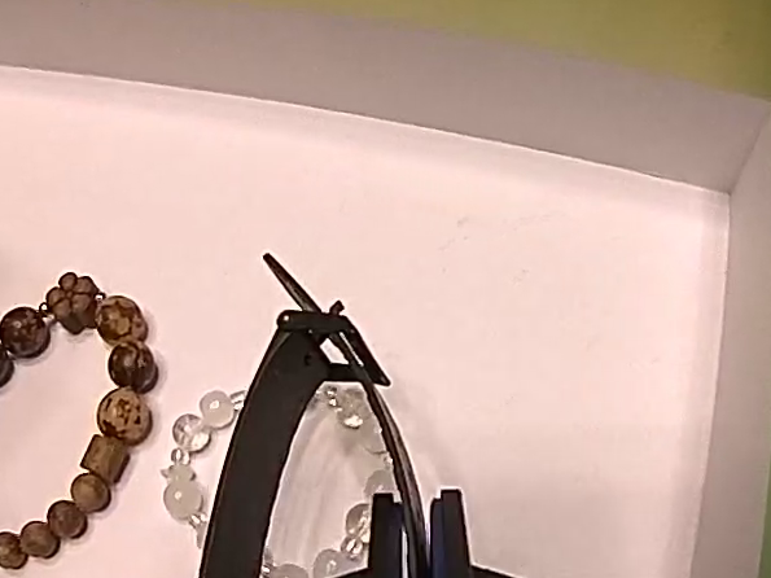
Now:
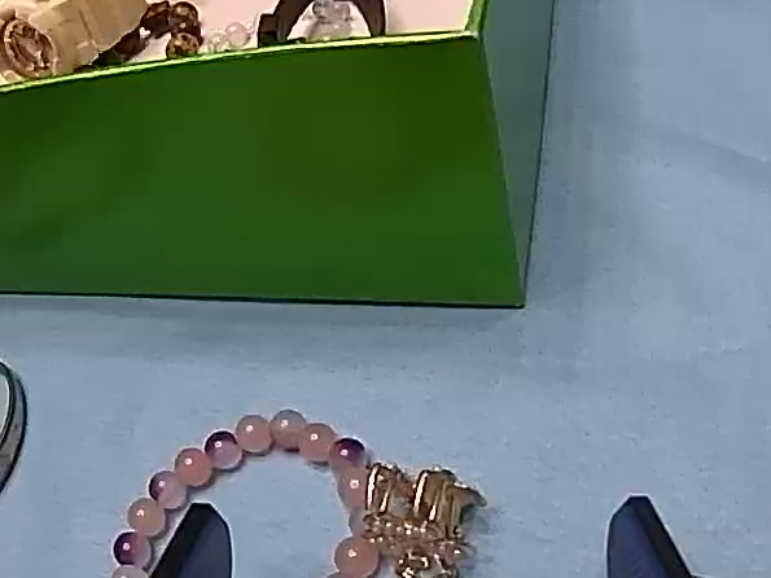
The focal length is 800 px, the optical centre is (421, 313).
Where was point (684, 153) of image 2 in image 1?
out of view
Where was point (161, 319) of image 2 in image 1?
out of view
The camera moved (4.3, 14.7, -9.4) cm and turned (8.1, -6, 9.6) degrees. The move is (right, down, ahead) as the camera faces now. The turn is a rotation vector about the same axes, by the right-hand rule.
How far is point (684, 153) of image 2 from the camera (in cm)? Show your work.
In image 1: out of view, so can't triangulate
Estimated depth ≈ 19.7 cm
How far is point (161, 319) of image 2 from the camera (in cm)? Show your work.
In image 1: out of view, so can't triangulate
Estimated depth ≈ 19.5 cm
